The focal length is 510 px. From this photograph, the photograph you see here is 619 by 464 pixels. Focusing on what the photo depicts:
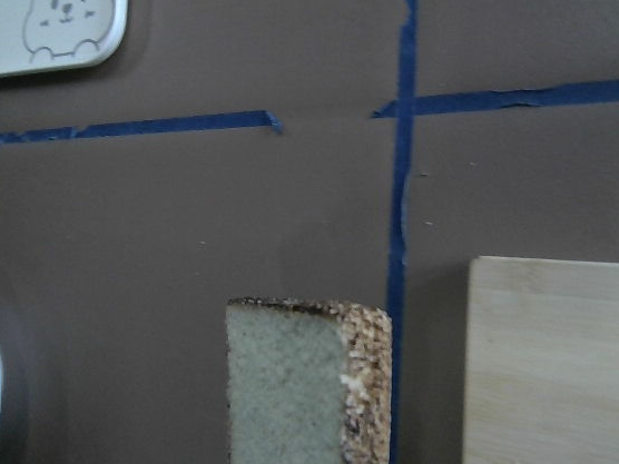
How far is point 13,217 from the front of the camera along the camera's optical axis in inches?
17.45

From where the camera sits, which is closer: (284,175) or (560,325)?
(560,325)

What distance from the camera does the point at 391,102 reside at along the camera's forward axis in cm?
29.0

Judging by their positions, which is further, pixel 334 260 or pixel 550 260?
pixel 334 260

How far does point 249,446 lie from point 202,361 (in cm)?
17.3

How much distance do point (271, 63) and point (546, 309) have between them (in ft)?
0.71

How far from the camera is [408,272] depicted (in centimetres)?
28.0

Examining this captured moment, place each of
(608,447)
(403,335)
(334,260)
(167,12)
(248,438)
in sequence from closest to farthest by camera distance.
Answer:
1. (248,438)
2. (608,447)
3. (403,335)
4. (334,260)
5. (167,12)

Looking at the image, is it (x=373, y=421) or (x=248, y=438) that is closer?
(x=373, y=421)

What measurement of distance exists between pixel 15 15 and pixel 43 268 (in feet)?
0.76

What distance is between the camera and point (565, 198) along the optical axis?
0.25 meters

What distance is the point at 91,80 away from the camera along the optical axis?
407 mm

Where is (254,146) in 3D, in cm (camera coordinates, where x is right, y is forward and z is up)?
(-3.5, 33.1, 5.5)

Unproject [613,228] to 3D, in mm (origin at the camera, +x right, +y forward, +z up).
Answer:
(140, 237, 2)

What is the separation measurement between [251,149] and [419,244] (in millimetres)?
126

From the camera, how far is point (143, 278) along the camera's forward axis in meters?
0.37

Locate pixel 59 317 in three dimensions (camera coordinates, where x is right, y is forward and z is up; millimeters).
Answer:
(-200, 410, -69)

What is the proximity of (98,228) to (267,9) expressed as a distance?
0.20 metres

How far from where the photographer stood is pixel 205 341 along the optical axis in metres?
0.34

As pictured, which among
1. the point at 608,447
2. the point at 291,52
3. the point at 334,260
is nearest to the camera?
the point at 608,447

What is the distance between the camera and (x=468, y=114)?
27.0 cm

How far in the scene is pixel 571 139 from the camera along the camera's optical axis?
0.813 ft

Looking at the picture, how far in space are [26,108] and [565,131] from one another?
0.42m
